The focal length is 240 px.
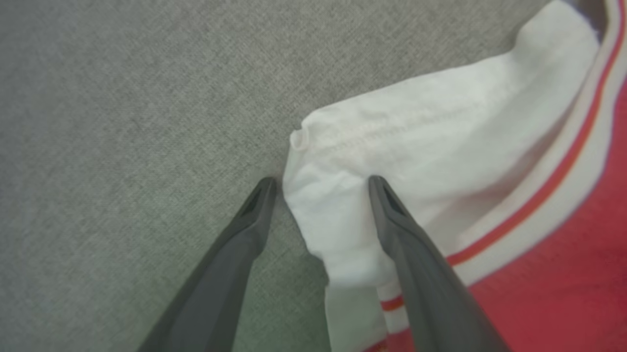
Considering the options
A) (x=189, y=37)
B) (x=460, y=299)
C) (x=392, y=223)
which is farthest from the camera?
(x=189, y=37)

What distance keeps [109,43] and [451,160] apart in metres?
0.151

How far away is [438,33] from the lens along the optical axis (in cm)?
9.3

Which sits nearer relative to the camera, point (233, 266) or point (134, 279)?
point (233, 266)

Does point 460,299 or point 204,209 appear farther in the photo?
point 204,209

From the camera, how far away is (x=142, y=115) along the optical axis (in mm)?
98

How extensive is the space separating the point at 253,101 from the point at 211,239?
58 millimetres

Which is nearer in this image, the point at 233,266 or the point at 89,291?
the point at 233,266

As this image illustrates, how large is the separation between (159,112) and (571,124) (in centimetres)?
15.0

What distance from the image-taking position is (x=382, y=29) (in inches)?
3.69

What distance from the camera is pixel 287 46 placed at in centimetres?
9.5

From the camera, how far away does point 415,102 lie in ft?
0.298

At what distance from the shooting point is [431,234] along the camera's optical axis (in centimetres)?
8.9

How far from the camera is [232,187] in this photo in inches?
3.73

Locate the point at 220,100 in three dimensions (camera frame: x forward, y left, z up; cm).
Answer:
(9.6, 3.7, 2.7)

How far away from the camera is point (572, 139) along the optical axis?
0.073 meters

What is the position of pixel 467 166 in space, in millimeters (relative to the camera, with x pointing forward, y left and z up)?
(88, -57, 0)

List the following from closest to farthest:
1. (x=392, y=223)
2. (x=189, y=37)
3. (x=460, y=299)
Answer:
(x=460, y=299), (x=392, y=223), (x=189, y=37)

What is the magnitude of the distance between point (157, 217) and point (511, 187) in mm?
137

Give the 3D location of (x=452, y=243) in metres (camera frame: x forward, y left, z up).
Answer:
(0.083, -0.049, -0.027)

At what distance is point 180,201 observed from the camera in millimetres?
96

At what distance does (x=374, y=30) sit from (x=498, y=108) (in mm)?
56

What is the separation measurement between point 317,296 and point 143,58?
12.2 cm
